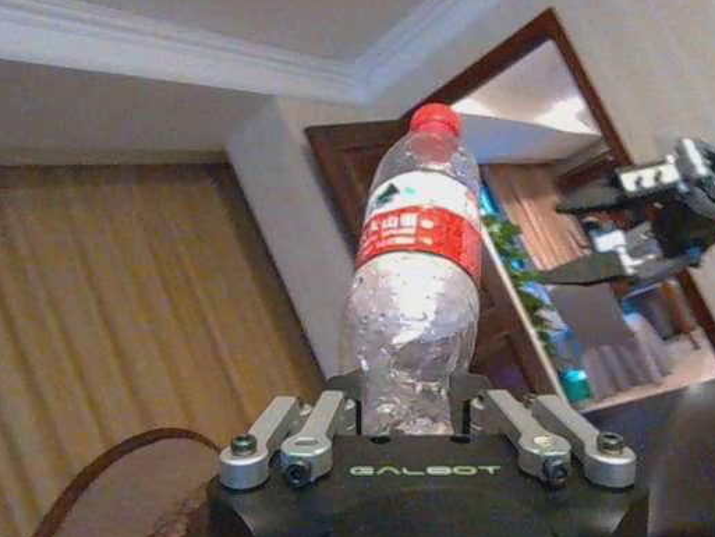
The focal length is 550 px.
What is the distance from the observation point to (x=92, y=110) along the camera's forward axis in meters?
2.087

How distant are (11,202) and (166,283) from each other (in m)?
0.716

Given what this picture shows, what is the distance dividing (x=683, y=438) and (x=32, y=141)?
2328mm

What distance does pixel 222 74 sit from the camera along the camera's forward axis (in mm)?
2294

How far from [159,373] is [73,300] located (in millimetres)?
472

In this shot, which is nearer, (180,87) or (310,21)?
(180,87)

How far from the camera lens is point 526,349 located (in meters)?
2.663

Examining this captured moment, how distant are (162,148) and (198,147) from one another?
187mm

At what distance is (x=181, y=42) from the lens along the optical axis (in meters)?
2.176

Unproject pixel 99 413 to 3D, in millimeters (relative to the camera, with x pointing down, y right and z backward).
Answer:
(577, -1024, -2221)

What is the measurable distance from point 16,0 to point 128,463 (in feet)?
4.812

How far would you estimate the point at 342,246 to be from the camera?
2.397 metres

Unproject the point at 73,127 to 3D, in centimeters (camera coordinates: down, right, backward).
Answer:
(-54.6, -109.9, -214.9)

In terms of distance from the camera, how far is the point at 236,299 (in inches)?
114.42

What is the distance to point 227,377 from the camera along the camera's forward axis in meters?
2.689

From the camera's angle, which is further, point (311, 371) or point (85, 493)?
point (311, 371)

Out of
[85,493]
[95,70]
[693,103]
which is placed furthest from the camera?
[693,103]

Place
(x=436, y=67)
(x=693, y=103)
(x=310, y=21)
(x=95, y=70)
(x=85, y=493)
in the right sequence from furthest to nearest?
(x=436, y=67) → (x=310, y=21) → (x=693, y=103) → (x=95, y=70) → (x=85, y=493)

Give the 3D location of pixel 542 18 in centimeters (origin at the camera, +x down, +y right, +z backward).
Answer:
(-112.4, 83.5, -241.0)

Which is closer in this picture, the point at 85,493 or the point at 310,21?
the point at 85,493

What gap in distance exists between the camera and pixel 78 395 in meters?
2.193

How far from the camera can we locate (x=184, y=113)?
2358 mm

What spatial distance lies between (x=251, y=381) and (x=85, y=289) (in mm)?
880
